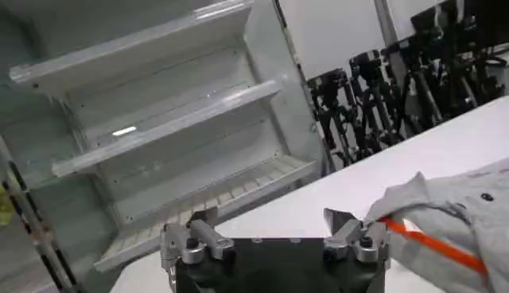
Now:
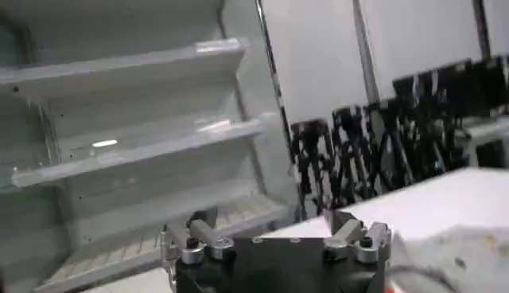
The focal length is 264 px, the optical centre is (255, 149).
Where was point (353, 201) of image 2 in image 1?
[379, 149]
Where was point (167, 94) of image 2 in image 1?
[177, 68]
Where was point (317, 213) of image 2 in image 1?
[343, 165]
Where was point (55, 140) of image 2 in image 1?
[81, 131]
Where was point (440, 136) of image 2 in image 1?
[469, 70]
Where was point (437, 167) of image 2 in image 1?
[467, 103]
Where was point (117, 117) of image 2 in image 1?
[133, 99]
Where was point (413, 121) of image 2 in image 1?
[437, 58]
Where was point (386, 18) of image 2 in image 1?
out of view
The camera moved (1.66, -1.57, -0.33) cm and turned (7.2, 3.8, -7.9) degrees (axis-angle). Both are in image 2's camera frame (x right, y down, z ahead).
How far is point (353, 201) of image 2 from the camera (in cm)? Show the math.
In image 1: (379, 149)
Lens distortion: small
With the camera's turn undone = (379, 149) rotated by (-7.2, -3.8, 7.9) degrees = (356, 197)
Parallax in y = 197 − 201 = -4 px, too small to triangulate
Depth ≈ 135.8 cm
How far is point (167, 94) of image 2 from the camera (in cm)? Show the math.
In image 1: (177, 68)
Lens distortion: small
With the camera's turn undone = (177, 68) rotated by (-7.2, -3.8, 7.9) degrees = (170, 91)
Parallax in x = 170 − 167 = 3 px, too small to triangulate
Depth ≈ 135.2 cm
